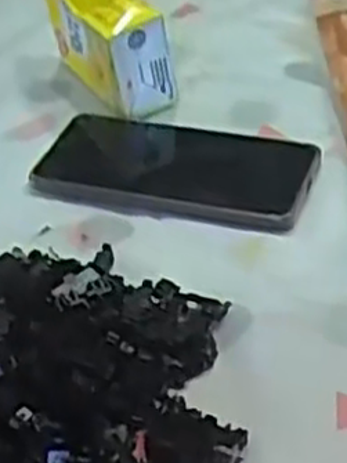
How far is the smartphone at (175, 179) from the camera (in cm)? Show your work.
Edge pixels: (43, 155), (309, 192)
True span across the view ≈ 16.3 cm
Apparent span = √((309 - 43)² + (192 - 155)²) = 269 px
Focal length ≈ 900 px
Depth = focal length × true span / apparent span = 900 × 16.3 / 269 = 54.5 cm
